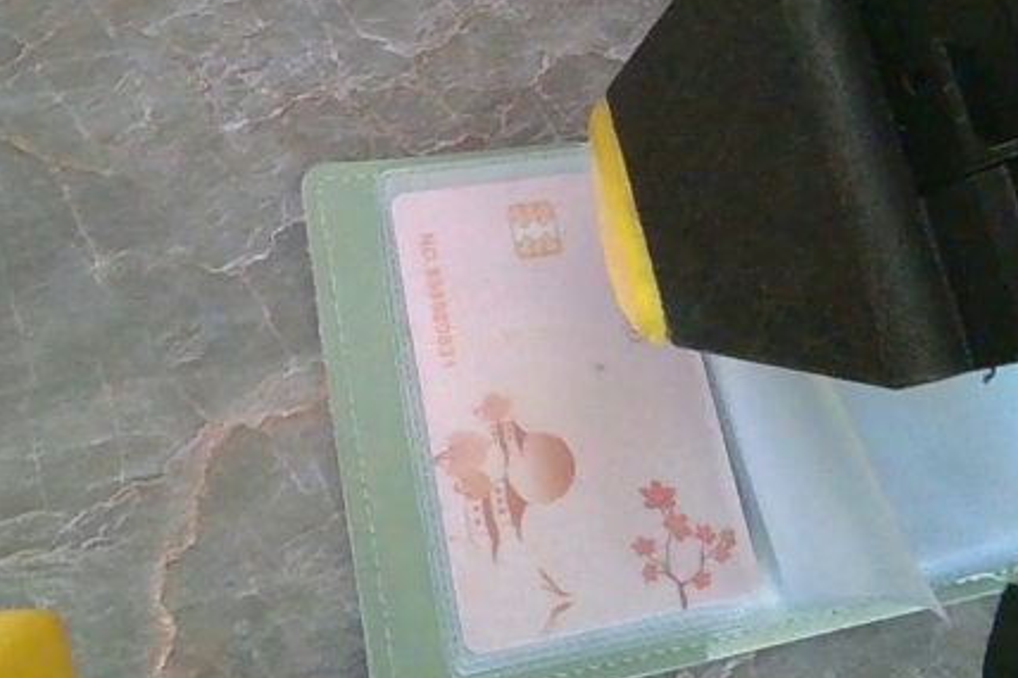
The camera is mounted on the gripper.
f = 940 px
- Does the right half of the photo contain more or less of the green wallet seen at (x=995, y=493) than the left half?
- More
- Sweeping across the image from its right edge, which of the pink card seen at (x=588, y=498) or the green wallet seen at (x=995, y=493) would the gripper draw level with first?
- The green wallet
